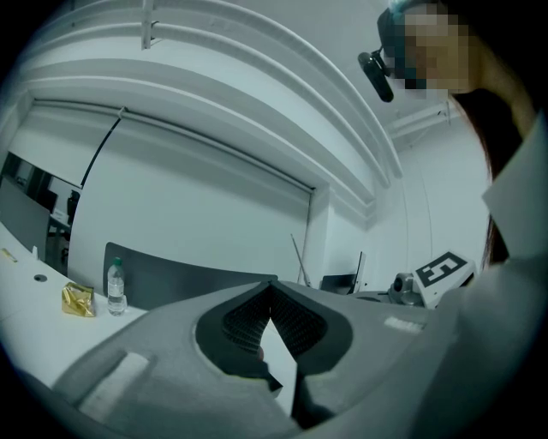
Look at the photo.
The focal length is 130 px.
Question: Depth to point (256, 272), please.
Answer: ~0.902 meters.

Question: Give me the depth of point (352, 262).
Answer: ~1.338 meters.

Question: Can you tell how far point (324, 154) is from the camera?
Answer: ~1.067 meters.

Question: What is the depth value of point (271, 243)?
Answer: ~0.990 meters.

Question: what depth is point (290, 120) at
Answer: ~0.814 meters.

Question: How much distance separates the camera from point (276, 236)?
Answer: ~1.023 meters.

